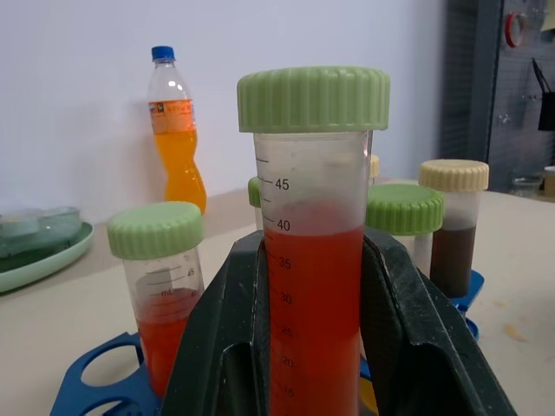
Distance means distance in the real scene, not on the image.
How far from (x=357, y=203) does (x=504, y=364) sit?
0.645 ft

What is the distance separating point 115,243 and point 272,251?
7.2 centimetres

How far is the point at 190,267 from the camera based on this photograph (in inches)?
5.17

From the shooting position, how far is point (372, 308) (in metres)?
0.074

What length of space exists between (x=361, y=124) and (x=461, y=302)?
0.168m

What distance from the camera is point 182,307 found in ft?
0.444

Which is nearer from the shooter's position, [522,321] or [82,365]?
[82,365]

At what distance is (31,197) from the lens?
1.536 ft

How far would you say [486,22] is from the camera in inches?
36.04

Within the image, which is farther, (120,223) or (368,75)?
(120,223)

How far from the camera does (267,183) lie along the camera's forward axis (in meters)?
0.078

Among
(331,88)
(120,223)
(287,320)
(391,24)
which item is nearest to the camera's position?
(331,88)

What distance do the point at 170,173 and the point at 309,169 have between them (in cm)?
46.5

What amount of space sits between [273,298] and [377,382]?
0.097 feet

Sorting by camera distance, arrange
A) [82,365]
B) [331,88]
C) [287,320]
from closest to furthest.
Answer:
[331,88] → [287,320] → [82,365]

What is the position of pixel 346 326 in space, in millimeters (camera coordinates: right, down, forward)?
(17, 29, 83)

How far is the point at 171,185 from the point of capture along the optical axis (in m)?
0.510

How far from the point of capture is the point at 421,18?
917 millimetres

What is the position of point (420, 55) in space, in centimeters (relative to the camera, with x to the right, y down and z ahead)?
(40.3, -42.8, 94.8)

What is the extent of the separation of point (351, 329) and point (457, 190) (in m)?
0.128

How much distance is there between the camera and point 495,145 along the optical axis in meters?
1.012

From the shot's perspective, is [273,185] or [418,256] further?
[418,256]

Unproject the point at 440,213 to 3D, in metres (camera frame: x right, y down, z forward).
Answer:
(0.064, 0.002, 0.131)
